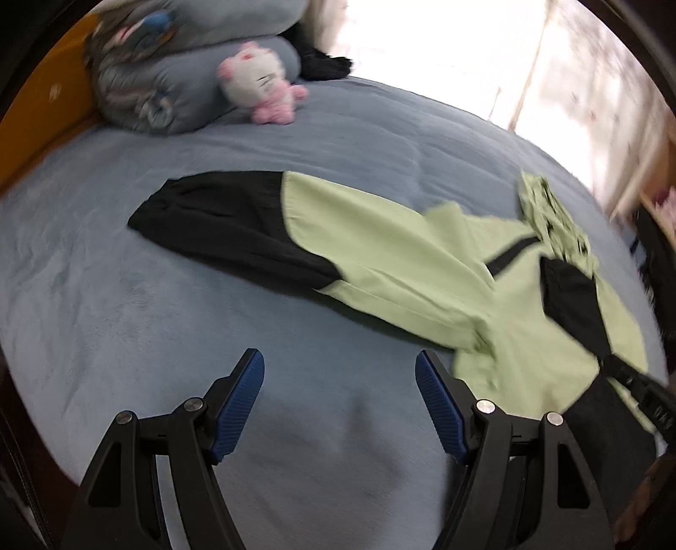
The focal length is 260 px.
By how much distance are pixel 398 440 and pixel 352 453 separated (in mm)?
36

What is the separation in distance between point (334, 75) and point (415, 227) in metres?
0.88

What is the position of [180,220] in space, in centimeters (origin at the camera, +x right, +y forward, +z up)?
(-17.4, 24.4, 7.3)

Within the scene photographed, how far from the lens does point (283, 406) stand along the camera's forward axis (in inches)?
6.62

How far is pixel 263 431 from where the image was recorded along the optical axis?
155 mm

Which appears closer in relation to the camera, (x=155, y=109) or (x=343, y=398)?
(x=343, y=398)

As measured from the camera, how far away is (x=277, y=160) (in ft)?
1.20

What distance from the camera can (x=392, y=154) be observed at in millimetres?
440

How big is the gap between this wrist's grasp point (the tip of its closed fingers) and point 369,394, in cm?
7.3

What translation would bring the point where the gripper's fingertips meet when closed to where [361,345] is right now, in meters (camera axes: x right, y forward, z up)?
(0.020, 0.076, -0.013)

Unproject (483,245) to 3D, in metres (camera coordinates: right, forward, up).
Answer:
(0.205, 0.316, 0.056)

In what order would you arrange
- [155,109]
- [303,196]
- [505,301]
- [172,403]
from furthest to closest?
[155,109] → [303,196] → [505,301] → [172,403]

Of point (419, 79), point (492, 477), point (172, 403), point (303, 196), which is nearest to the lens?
point (492, 477)

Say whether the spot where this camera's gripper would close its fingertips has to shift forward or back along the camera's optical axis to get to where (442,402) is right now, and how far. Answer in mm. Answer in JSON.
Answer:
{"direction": "back", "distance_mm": 51}

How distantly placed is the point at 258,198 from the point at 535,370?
0.37 m

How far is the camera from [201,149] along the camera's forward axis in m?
0.37

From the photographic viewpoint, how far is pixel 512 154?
625 mm

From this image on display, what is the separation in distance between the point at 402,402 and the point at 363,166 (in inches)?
14.03

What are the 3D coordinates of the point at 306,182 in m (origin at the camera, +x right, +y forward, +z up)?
(-0.037, 0.303, 0.130)

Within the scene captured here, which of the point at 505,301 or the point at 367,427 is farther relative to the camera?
the point at 505,301

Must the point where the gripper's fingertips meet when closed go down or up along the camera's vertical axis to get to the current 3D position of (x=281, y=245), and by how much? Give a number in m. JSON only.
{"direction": "up", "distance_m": 0.072}

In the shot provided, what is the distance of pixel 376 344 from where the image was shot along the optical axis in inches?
8.21

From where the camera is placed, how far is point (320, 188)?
29.9 cm

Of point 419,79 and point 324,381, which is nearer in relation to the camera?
point 324,381

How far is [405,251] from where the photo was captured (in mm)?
262

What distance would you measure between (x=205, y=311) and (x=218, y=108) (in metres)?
0.48

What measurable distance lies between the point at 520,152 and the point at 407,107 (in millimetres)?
460
